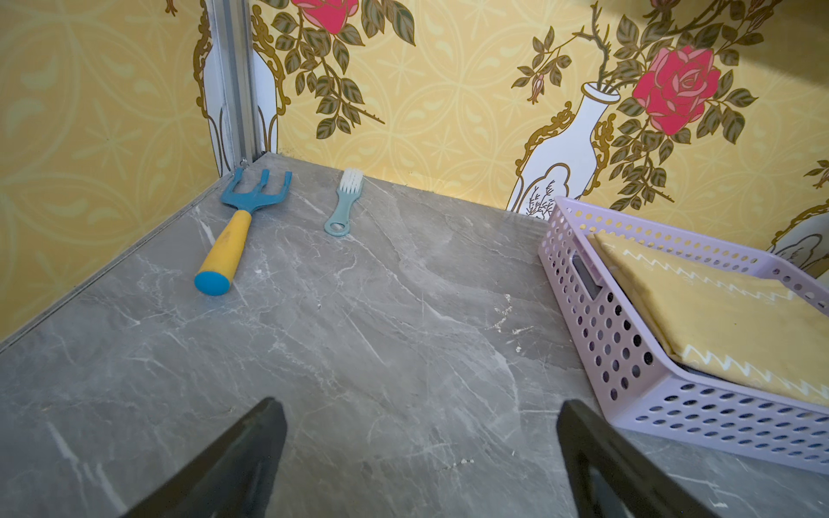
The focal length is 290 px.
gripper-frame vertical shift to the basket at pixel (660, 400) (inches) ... down: 3.7
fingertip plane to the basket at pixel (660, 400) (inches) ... 3.0
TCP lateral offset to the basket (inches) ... right: 6.8
